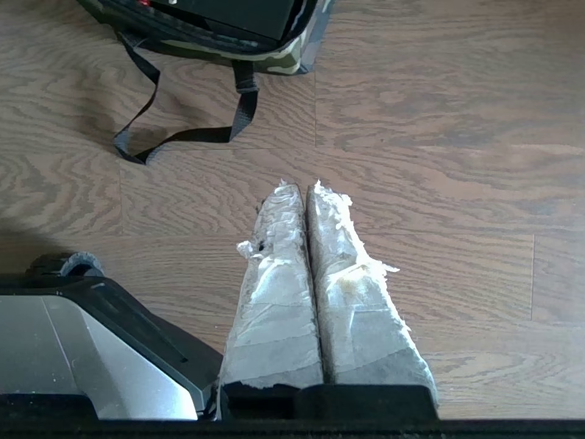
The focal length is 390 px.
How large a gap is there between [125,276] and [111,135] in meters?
0.22

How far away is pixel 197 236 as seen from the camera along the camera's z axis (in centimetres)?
59.3

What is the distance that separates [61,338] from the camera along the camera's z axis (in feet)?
1.15

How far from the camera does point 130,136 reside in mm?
582

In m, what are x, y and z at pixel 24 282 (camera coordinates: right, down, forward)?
(-0.263, 0.062, 0.369)

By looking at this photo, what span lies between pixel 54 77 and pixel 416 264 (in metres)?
0.61

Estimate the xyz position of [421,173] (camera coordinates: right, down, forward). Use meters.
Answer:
(0.186, -0.066, 0.581)

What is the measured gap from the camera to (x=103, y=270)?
598 mm

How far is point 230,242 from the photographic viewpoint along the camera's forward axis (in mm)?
593

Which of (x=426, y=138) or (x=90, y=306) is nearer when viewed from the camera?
(x=90, y=306)

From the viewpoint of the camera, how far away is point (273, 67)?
0.50 metres

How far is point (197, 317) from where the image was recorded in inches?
23.70

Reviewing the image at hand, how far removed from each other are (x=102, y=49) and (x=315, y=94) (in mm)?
327

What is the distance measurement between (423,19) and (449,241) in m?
0.32

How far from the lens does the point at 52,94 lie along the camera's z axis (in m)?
0.58

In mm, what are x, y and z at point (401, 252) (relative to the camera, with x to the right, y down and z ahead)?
(160, 48, 589)

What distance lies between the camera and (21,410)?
35.7cm

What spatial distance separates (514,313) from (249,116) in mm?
482

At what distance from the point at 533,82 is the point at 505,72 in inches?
1.63

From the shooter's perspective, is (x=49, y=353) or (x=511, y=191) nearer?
(x=49, y=353)
